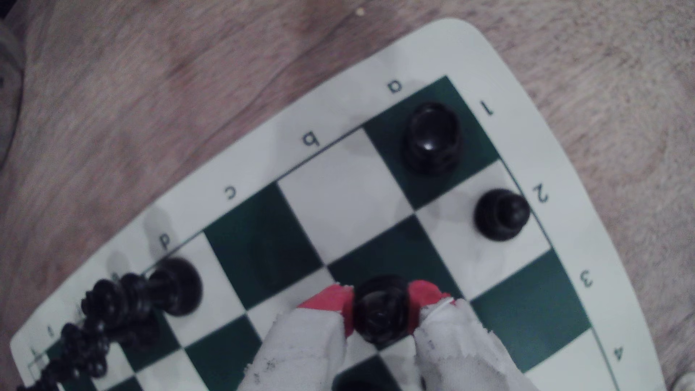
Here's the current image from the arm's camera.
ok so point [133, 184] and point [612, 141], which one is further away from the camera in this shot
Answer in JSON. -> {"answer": "point [133, 184]"}
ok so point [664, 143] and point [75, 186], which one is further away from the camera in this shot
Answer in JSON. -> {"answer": "point [75, 186]"}
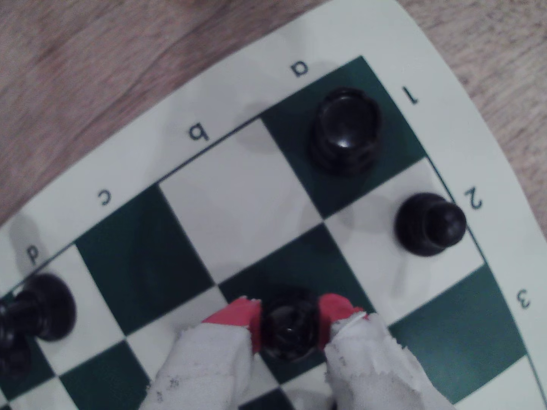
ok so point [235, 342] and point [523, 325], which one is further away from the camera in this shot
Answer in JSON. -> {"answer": "point [523, 325]"}
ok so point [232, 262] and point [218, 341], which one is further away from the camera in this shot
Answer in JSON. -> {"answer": "point [232, 262]"}
